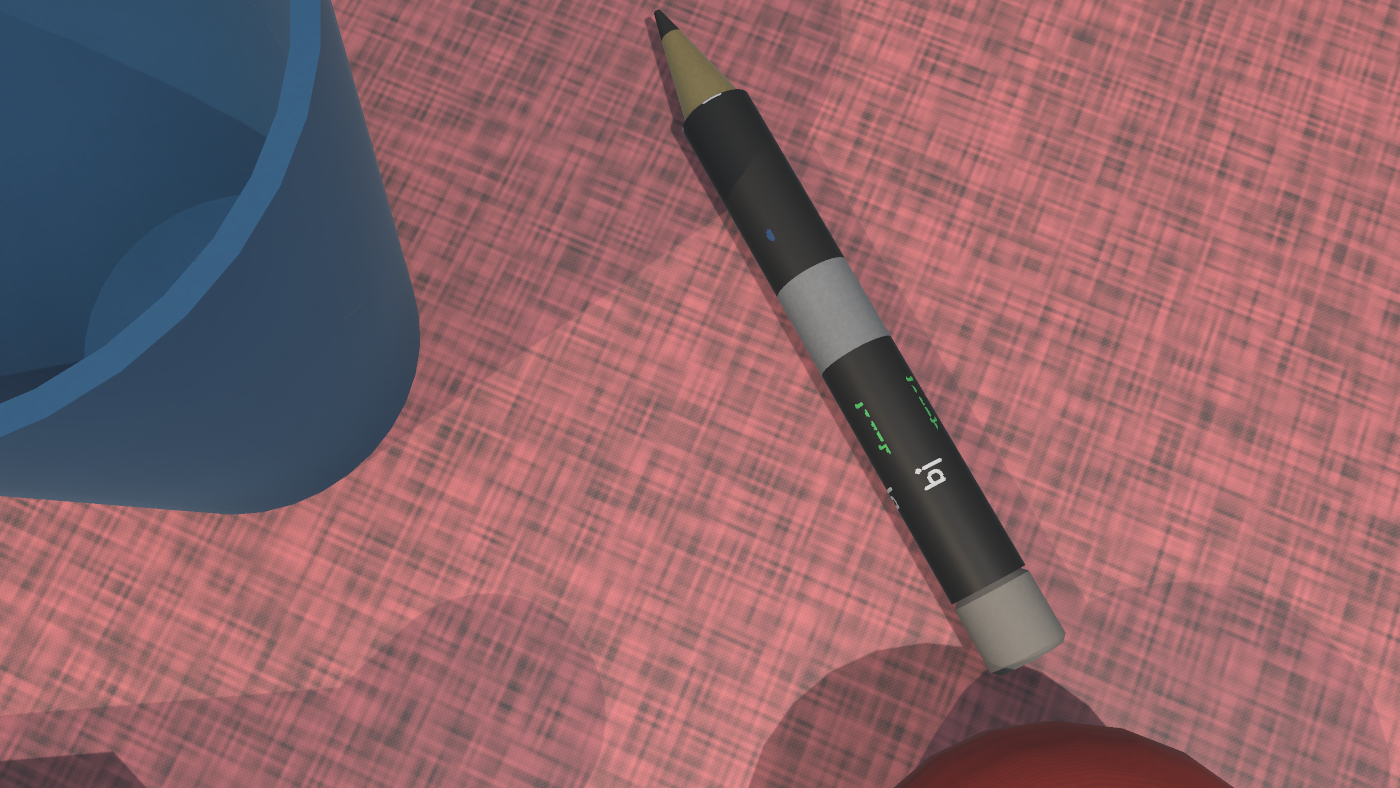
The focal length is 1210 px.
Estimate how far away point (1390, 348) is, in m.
0.212
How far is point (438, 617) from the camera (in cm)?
20.1
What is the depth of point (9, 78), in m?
0.175
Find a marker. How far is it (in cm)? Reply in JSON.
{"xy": [862, 366], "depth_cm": 19.8}
